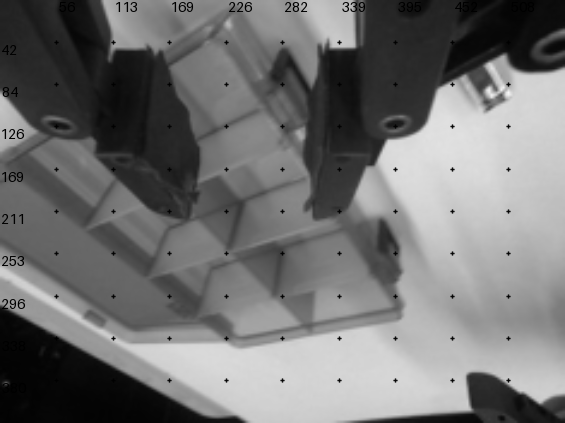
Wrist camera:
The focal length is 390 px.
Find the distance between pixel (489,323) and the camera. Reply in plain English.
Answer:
12.0 in.
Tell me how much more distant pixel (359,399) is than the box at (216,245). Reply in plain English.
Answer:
8.8 in more distance.
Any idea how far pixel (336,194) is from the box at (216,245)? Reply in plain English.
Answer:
Just about 5.7 in.
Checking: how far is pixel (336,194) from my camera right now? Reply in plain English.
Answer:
About 3.4 in.
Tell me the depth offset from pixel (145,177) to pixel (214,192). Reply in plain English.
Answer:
Pixel (214,192) is 5.3 in farther back.
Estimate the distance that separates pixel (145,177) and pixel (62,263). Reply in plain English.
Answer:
Approximately 10.7 in.
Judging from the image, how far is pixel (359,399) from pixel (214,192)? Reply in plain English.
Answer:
Roughly 13.6 in.
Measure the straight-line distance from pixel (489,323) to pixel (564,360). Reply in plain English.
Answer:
Around 3.8 in, point to point.
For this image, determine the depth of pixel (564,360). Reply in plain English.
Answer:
I'd say 13.2 in.
